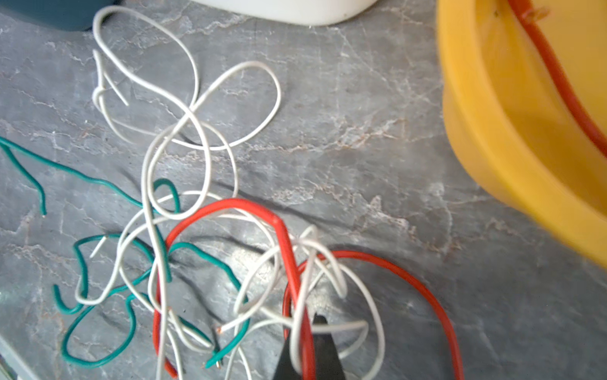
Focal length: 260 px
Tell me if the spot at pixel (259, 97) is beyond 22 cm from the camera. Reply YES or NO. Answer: NO
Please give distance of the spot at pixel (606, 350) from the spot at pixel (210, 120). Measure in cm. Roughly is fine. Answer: 19 cm
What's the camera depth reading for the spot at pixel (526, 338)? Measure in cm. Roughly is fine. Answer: 10 cm
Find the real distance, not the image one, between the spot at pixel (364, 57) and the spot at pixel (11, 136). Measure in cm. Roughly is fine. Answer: 27 cm
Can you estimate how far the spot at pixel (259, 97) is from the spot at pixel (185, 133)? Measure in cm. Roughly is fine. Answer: 5 cm
